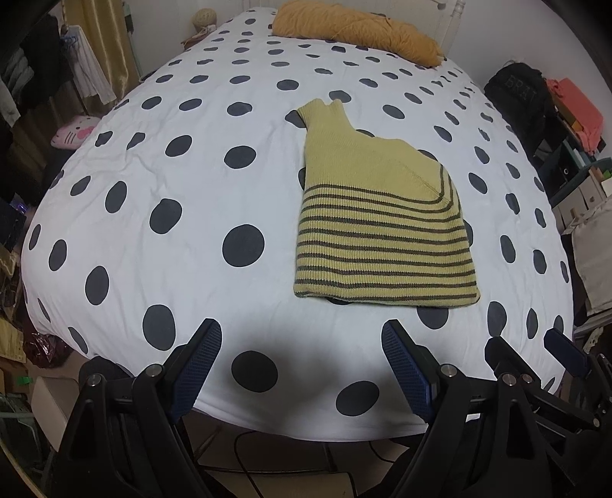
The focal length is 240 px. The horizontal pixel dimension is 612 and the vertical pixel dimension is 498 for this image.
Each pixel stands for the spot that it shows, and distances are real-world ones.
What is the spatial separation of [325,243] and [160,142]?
1.328 ft

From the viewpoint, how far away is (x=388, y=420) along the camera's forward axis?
27.0cm

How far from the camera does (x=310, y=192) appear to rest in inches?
12.24

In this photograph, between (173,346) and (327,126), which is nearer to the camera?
(173,346)

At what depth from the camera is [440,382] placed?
69 millimetres

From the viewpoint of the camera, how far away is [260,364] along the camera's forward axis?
0.868 ft

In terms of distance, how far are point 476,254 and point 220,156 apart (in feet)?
1.608

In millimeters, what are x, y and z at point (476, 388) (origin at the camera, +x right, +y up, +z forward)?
(68, -51, 62)

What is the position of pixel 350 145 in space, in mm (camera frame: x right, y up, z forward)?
(80, 178, 344)

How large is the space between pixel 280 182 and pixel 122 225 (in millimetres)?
278

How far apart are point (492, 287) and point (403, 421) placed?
0.268m

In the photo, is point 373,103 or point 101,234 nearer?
point 101,234

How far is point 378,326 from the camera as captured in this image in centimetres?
28.3

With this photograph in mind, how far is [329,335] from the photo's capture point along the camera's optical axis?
0.277m

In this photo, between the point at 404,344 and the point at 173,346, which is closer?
the point at 404,344

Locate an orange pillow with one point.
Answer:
[355, 27]

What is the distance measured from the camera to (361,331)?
0.917 ft

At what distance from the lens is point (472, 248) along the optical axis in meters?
0.340
